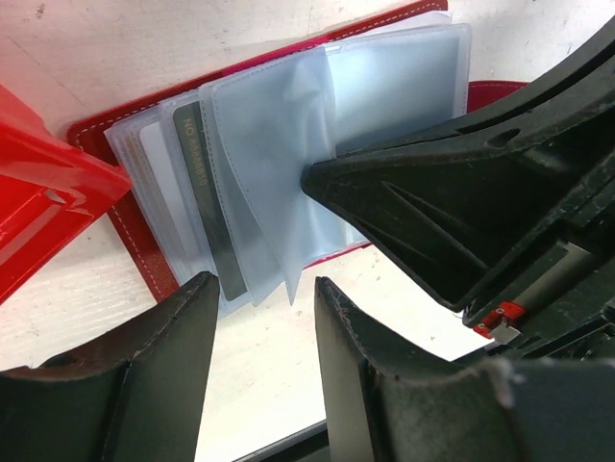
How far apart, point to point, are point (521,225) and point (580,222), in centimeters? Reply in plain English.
The direct distance between point (521,225) and point (580,222) works out to 1.7 centimeters.
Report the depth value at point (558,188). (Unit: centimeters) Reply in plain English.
From the lens, point (558,188) is about 12.7 centimeters away.
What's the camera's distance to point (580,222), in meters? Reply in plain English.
Point (580,222) is at a depth of 0.124 meters.
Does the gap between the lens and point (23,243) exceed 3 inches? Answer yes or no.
Yes
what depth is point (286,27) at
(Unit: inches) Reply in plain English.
Point (286,27) sits 6.1 inches from the camera.
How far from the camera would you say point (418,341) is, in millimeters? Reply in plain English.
The camera sees point (418,341) at a depth of 298 millimeters.
